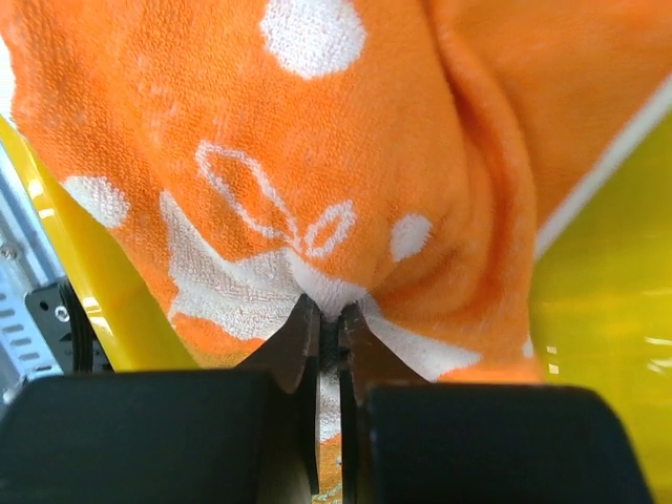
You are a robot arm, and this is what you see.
| the spot at pixel x=314, y=336 vs the spot at pixel x=425, y=345 nearer | the spot at pixel x=314, y=336 |
| the spot at pixel x=240, y=61 depth value | 115 mm |
| the spot at pixel x=554, y=239 camera depth | 168 mm |
